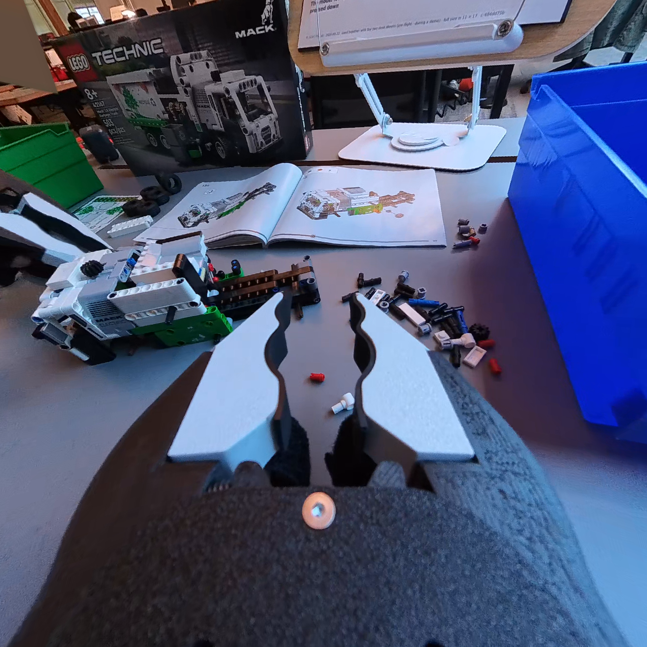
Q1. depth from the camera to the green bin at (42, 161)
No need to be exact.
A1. roughly 43 cm

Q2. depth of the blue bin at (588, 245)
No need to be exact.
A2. roughly 15 cm

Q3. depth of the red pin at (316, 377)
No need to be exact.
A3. roughly 19 cm

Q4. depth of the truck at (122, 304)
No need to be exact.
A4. roughly 19 cm

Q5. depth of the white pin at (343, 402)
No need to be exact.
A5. roughly 17 cm

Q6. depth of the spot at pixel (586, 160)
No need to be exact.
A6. roughly 16 cm

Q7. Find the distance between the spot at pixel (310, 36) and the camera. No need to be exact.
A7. roughly 34 cm

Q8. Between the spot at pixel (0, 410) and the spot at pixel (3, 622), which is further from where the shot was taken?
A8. the spot at pixel (0, 410)

